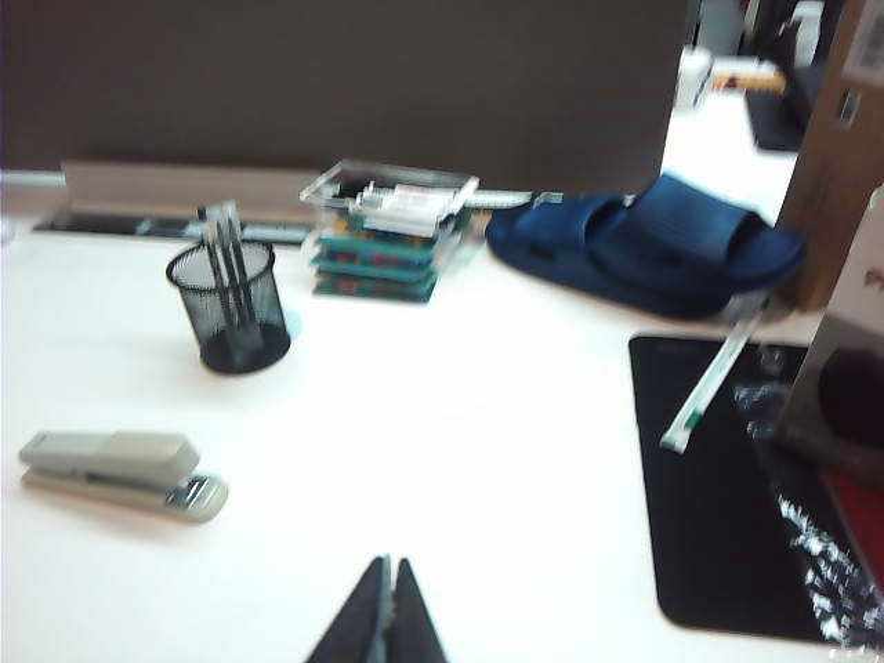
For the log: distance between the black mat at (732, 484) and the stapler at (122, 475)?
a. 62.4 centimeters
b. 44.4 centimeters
b
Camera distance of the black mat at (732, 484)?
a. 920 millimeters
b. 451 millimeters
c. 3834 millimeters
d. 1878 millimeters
b
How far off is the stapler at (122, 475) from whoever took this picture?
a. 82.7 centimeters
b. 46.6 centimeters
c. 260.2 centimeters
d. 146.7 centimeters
b
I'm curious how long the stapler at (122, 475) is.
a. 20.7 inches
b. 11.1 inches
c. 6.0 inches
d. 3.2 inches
c
